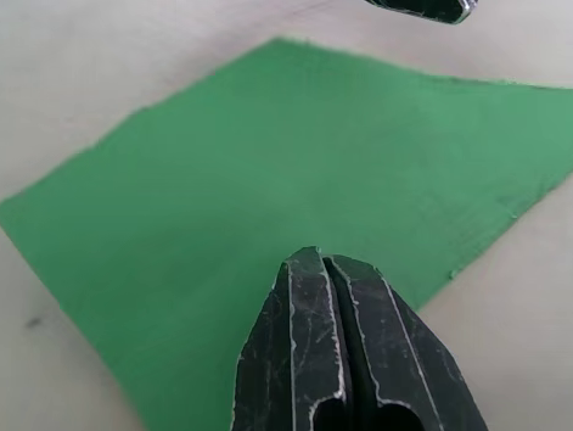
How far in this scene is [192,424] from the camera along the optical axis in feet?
0.285

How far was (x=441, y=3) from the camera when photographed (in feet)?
0.329

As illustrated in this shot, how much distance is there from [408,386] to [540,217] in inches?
2.56

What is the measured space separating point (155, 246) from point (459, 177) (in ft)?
0.234

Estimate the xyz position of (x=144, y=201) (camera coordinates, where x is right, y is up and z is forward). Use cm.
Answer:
(-3.3, 0.3, 11.1)

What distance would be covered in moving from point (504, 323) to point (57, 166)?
4.22 inches

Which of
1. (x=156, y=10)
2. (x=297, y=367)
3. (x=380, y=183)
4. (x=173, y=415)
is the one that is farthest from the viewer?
(x=156, y=10)

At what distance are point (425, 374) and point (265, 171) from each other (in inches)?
2.61

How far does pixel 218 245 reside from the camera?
0.106m

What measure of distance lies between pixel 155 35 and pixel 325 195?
74 millimetres

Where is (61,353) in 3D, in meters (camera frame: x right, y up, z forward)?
(-0.044, -0.027, 0.094)

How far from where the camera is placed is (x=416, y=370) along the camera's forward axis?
0.202ft

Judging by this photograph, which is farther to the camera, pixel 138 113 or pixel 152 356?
pixel 138 113

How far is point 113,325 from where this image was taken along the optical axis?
9.7cm

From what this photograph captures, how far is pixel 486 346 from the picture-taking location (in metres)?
0.091

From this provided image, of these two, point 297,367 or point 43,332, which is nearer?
point 297,367

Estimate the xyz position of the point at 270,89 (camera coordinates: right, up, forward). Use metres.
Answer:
(-0.004, 0.034, 0.128)

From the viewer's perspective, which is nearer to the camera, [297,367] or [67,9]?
[297,367]

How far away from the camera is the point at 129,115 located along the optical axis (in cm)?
12.5

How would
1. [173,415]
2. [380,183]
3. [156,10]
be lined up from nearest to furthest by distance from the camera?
[173,415], [380,183], [156,10]

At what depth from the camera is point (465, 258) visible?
0.100 metres

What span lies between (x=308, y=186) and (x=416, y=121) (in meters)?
0.033

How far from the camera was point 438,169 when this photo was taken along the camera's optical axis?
0.369 ft
